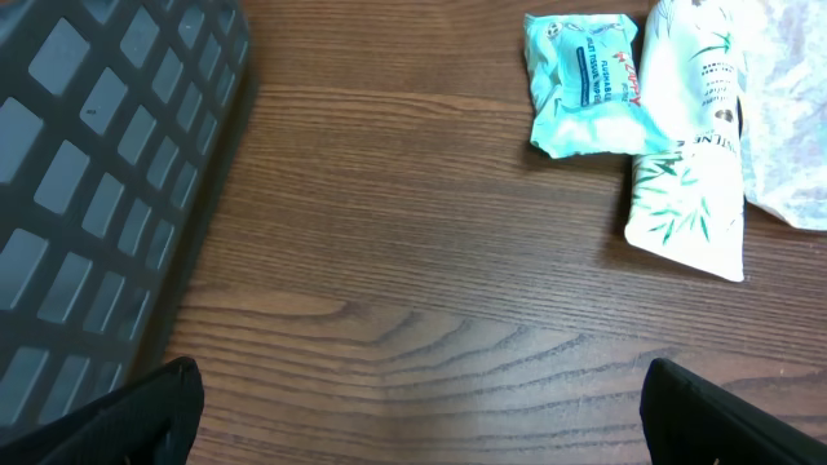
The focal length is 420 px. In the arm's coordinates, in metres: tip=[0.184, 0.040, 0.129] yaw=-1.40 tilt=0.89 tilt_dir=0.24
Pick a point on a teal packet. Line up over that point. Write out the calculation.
Teal packet: at (592, 120)
Where the gripper would land: (433, 407)
Offset right in the picture ≈ 0.097 m
Offset up in the picture ≈ 0.157 m
Picture right, in the arm's axes = (cos(yaw), sin(yaw)) = (cos(-1.40), sin(-1.40)) = (0.170, -0.985)
Picture up, in the arm's axes = (-sin(yaw), cos(yaw)) = (0.985, 0.170)
Move = offset right × picture right + offset up × picture up = 0.097 × (0.170, -0.985) + 0.157 × (0.985, 0.170) = (0.171, -0.069) m
New position = tip + move = (0.184, 0.040) + (0.171, -0.069) = (0.355, -0.029) m
Length of the move = √(0.171² + (-0.069)²) = 0.184 m
Lined up to begin with (within 0.02 m)? 0.184 ≥ 0.02, so no
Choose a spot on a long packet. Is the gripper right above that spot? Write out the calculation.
Long packet: at (685, 226)
Where the gripper would land: (433, 407)
Offset right in the picture ≈ 0.138 m
Offset up in the picture ≈ 0.090 m
Picture right, in the arm's axes = (cos(yaw), sin(yaw)) = (cos(-1.40), sin(-1.40)) = (0.170, -0.985)
Picture up, in the arm's axes = (-sin(yaw), cos(yaw)) = (0.985, 0.170)
Move = offset right × picture right + offset up × picture up = 0.138 × (0.170, -0.985) + 0.090 × (0.985, 0.170) = (0.112, -0.121) m
New position = tip + move = (0.184, 0.040) + (0.112, -0.121) = (0.296, -0.081) m
Length of the move = √(0.112² + (-0.121)²) = 0.165 m
Lined up (within 0.02 m)? 0.165 ≥ 0.02, so no
